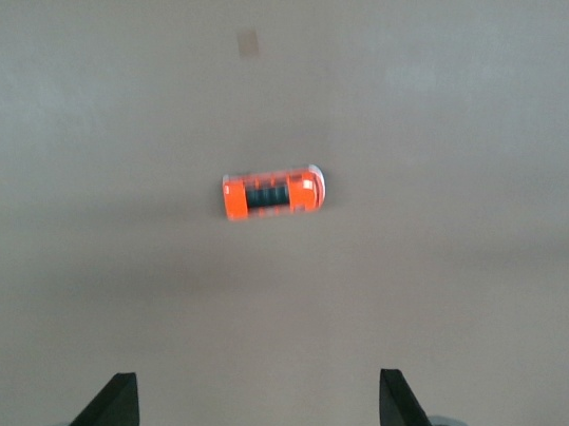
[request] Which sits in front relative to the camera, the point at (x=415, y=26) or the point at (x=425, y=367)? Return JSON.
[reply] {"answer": "point at (x=415, y=26)"}
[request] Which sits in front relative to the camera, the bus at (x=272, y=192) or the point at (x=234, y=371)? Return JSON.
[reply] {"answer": "bus at (x=272, y=192)"}
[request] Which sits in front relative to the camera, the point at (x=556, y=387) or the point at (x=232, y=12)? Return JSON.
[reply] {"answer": "point at (x=232, y=12)"}
